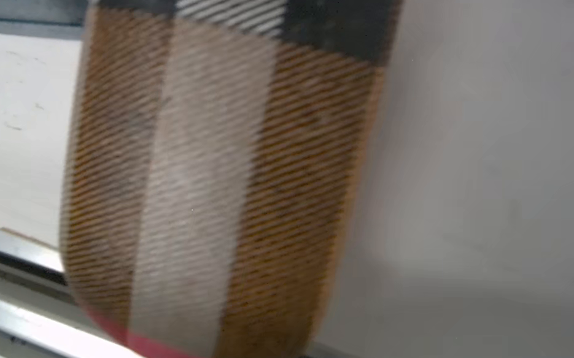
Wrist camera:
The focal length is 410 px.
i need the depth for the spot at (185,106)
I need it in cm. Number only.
6.8
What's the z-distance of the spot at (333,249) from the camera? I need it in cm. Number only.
7.8
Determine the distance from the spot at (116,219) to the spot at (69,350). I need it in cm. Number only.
6.7
